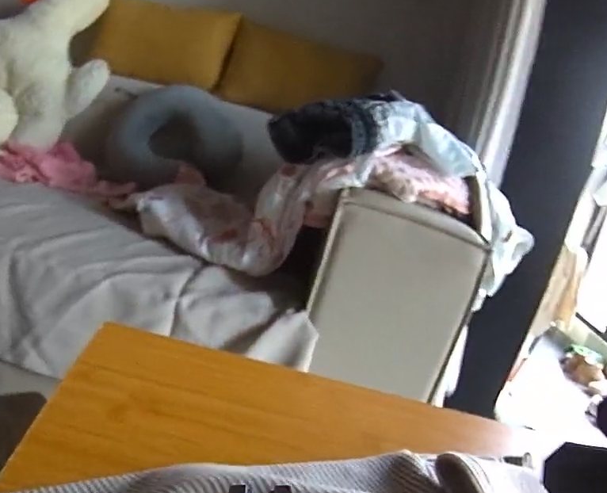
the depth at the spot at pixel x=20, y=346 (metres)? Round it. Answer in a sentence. Relative to the camera, the spot at pixel x=20, y=346 sits at a depth of 0.86 m.
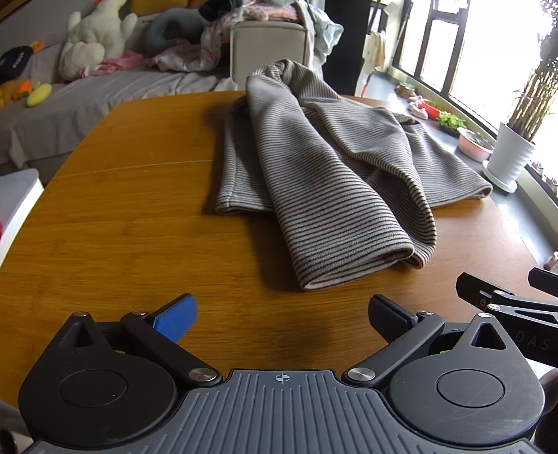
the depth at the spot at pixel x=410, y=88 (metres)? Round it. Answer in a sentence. Relative to the camera, the spot at pixel x=410, y=88 sits at a depth of 2.60 m.
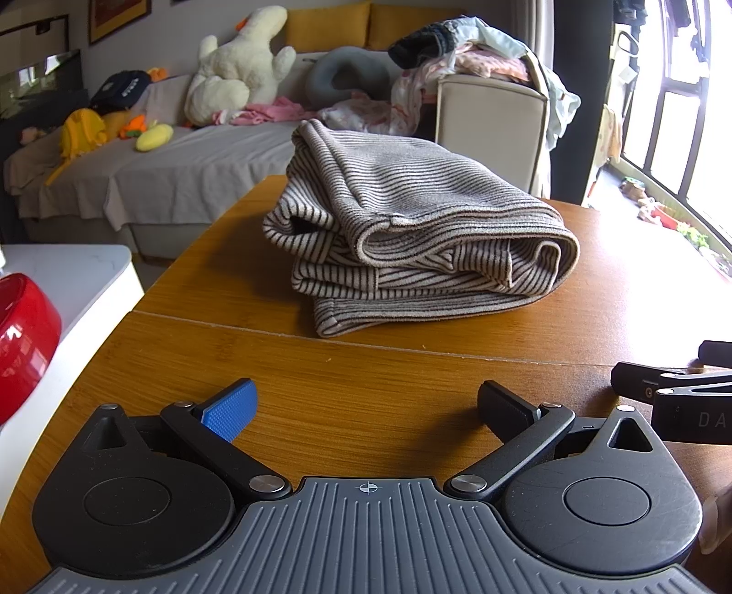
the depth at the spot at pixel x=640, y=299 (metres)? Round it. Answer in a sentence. Relative to the camera, the spot at pixel x=640, y=299 sits at a depth of 0.22 m.
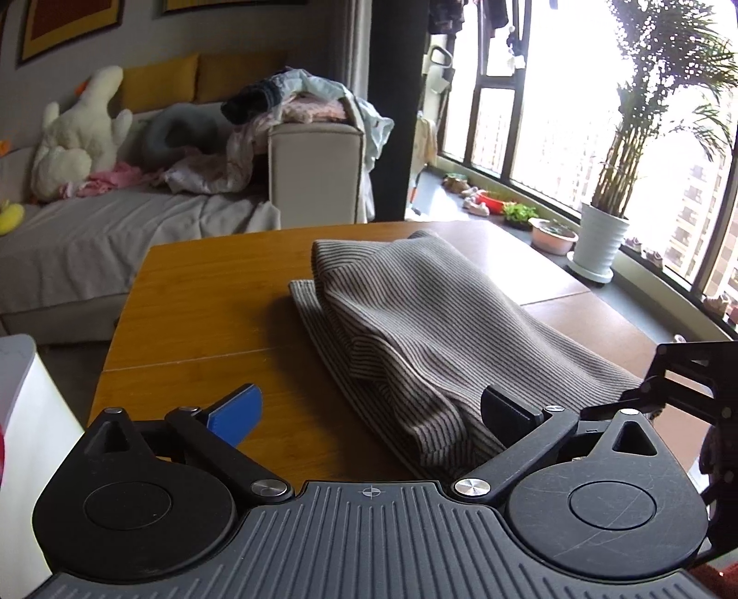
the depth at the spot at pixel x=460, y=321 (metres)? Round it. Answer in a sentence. Relative to the camera, the spot at pixel x=460, y=321 sits at a depth of 0.27 m.
